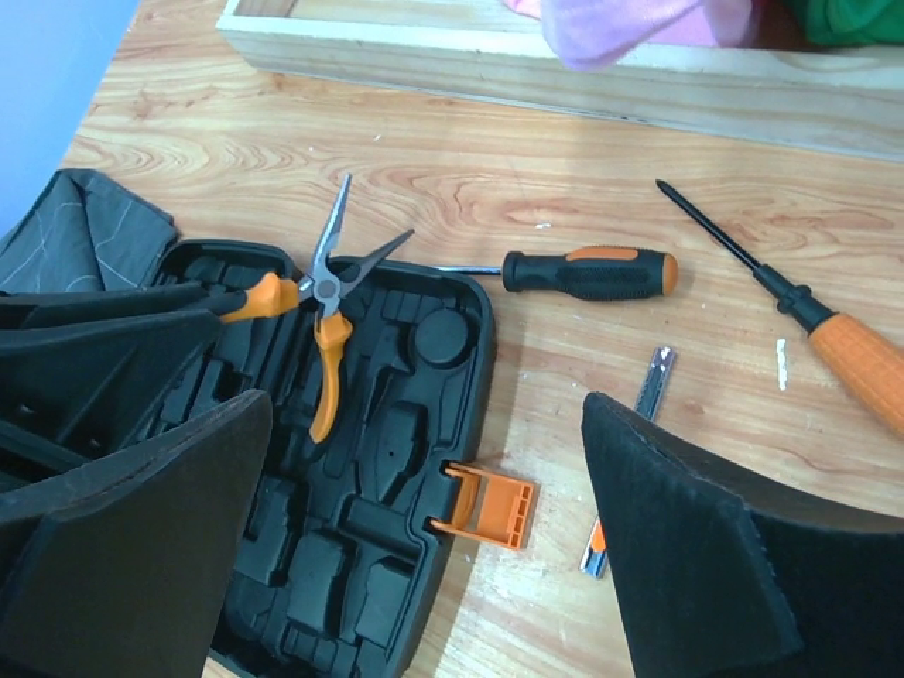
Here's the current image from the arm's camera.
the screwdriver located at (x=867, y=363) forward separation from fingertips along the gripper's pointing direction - 6.5 centimetres
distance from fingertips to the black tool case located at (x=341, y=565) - 20.0 centimetres
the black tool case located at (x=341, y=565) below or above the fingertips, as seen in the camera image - below
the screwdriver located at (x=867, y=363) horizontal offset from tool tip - right 19.2 centimetres
